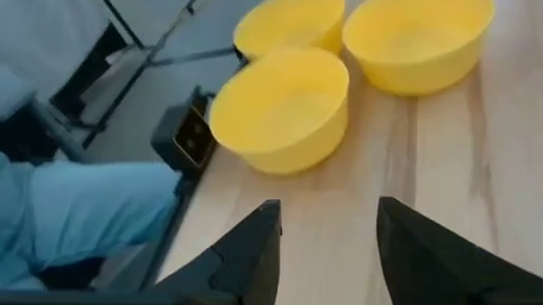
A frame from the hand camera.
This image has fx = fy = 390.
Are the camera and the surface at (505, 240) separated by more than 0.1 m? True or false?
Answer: True
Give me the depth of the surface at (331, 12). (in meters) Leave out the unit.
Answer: 0.387
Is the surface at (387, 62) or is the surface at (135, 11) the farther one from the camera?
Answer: surface at (135, 11)
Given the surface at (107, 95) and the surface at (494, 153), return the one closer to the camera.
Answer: surface at (494, 153)
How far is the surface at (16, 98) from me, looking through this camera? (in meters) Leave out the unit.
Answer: 0.695
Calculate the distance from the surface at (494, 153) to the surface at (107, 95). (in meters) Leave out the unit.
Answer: 2.436
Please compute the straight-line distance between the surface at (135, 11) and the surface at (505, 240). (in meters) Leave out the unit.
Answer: 3.280
